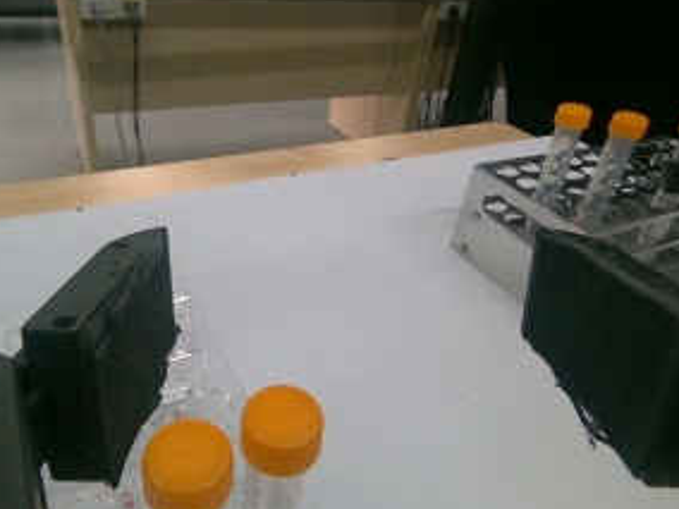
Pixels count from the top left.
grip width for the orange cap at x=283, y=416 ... 2 centimetres
